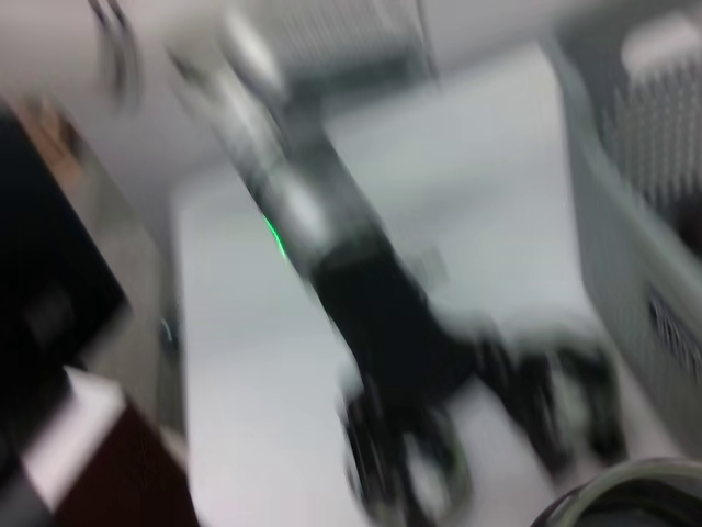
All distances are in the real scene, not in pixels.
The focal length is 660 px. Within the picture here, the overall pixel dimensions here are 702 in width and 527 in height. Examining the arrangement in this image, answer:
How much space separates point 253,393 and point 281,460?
0.247ft

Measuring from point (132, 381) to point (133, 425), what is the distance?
0.848 metres

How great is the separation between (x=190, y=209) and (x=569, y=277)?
0.481 metres

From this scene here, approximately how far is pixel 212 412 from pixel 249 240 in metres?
0.230

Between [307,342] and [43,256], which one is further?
[43,256]

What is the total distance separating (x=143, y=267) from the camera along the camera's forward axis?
6.898ft

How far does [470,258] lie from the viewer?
0.610 metres

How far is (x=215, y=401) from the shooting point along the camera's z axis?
582 mm

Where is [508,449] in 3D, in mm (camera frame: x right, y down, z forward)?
(109, 132, 485)

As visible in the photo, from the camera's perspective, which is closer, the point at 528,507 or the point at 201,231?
the point at 528,507

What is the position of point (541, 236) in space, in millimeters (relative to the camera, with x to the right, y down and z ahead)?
(166, -28, 605)

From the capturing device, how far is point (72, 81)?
705mm

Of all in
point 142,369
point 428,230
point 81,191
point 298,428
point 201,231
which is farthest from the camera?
point 81,191

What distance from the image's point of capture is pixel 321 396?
0.552 metres

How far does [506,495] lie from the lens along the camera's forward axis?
0.466 m

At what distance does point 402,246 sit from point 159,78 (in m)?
0.323

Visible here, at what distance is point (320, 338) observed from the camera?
601 mm

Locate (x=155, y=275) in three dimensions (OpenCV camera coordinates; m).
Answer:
(-0.626, 0.023, 2.059)

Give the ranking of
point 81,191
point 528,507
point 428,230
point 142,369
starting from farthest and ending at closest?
point 81,191 > point 142,369 > point 428,230 > point 528,507

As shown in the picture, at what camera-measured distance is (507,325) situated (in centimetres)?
55.6

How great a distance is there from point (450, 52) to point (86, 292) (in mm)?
513

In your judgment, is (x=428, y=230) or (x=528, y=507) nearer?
(x=528, y=507)

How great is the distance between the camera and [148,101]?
2.412 feet
